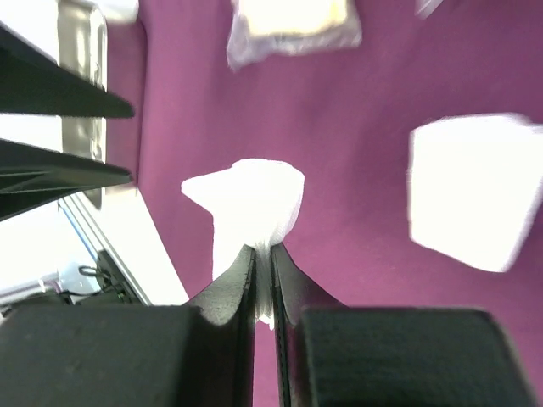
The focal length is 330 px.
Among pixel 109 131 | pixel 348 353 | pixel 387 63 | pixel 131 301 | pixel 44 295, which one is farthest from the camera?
pixel 131 301

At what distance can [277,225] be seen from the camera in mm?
128

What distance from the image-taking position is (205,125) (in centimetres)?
30.3

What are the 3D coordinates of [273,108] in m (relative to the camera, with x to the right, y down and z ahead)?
(0.004, -0.070, 0.245)

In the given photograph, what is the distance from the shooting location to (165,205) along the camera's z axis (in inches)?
14.92

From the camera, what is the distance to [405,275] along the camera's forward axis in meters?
0.198

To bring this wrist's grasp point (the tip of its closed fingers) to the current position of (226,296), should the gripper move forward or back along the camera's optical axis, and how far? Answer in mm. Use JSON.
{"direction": "back", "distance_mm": 64}

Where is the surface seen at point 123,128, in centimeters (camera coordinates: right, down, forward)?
(-16.2, -8.3, 36.7)

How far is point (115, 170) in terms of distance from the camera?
0.169 m

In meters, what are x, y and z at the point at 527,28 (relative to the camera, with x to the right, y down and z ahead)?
(0.113, -0.075, 0.141)

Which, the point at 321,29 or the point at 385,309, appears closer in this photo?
the point at 385,309

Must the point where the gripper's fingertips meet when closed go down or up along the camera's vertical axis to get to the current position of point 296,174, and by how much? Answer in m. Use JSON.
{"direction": "up", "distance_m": 0.032}

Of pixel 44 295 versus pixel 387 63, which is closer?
pixel 387 63

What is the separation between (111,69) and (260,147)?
18.7cm

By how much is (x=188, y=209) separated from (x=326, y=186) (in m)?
0.173

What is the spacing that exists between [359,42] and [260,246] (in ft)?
0.441

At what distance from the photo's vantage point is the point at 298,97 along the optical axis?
228mm

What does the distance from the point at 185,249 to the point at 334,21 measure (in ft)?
0.886

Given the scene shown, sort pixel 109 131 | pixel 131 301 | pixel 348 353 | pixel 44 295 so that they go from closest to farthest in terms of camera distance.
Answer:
1. pixel 348 353
2. pixel 109 131
3. pixel 44 295
4. pixel 131 301

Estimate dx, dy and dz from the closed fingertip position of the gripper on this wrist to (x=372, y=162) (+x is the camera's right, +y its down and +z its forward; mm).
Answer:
(65, -44, 51)

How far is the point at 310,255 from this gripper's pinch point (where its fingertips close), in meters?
0.104

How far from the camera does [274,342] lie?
290 mm

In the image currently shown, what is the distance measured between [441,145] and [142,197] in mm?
350

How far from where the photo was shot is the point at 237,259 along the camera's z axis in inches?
4.65

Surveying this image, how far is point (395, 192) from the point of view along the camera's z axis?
193 mm

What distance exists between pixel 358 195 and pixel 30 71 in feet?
0.613

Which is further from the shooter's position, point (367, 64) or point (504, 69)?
point (367, 64)
